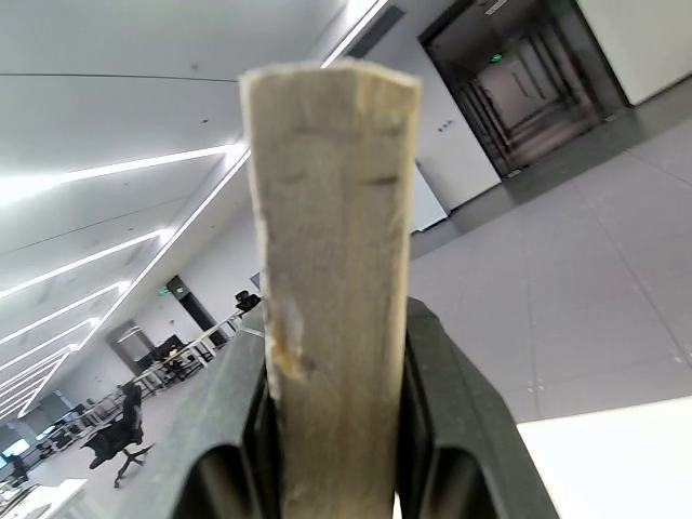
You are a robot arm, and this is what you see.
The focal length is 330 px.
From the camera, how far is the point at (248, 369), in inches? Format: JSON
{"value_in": 2.5}

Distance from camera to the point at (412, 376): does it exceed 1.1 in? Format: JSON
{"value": true}

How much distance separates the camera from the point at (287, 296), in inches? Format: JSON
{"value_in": 2.3}

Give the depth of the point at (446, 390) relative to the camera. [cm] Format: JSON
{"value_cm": 5.8}

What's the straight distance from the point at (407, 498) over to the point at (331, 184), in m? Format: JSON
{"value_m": 0.060}

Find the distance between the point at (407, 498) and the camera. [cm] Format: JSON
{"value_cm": 6.3}

